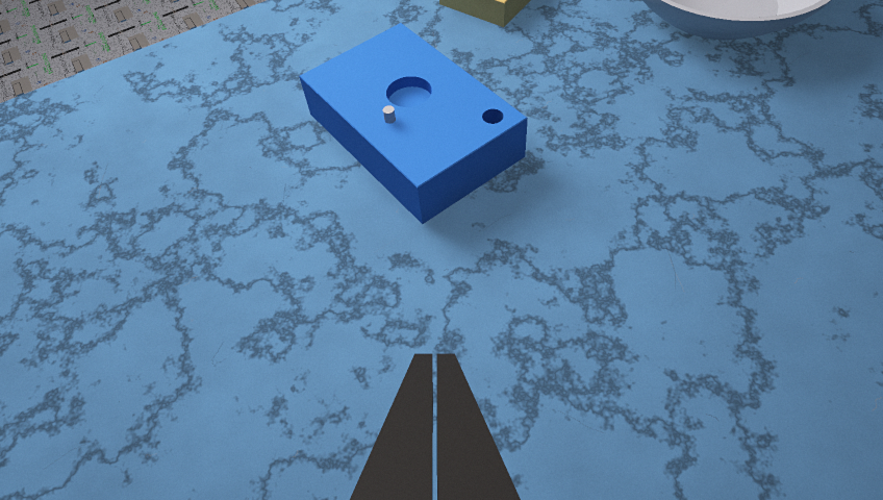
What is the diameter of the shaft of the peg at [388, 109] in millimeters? Approx. 6 mm.
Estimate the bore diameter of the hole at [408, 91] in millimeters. Approx. 27 mm.
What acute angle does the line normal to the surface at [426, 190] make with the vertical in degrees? Approx. 90 deg.
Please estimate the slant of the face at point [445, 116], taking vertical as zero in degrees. Approx. 90 deg.
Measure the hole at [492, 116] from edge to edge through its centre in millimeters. Approx. 12 mm.
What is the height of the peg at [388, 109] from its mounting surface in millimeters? Approx. 8 mm.
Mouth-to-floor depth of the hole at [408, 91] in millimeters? Approx. 8 mm.
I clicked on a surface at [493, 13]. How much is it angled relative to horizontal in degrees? Approx. 90 deg.
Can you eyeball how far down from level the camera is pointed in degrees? Approx. 54 deg.
